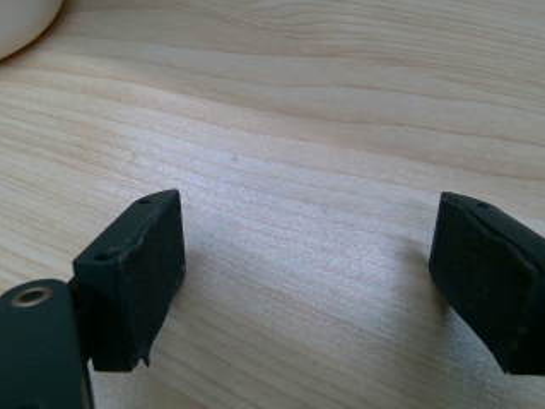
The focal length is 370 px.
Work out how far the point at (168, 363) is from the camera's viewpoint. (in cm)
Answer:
Estimated at 9.5 centimetres.
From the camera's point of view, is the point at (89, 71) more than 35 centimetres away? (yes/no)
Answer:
No.
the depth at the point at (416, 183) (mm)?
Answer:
Its depth is about 119 millimetres.
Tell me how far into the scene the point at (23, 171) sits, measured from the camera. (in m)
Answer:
0.122 metres, roughly.
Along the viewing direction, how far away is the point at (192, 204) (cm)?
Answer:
The point at (192, 204) sits about 11.6 centimetres away.
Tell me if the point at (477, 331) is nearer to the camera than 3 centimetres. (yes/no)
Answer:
No.
